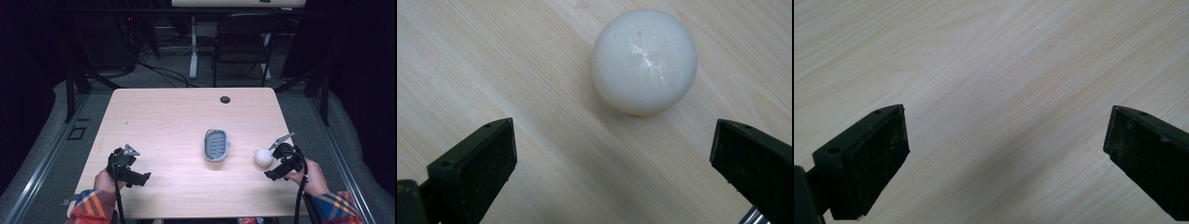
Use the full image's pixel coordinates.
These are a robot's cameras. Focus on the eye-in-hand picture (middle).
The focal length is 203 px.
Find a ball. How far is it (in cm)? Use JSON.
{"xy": [644, 60], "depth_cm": 11.2}
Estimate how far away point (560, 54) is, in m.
0.153
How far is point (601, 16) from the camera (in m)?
0.157
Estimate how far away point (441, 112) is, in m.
0.146
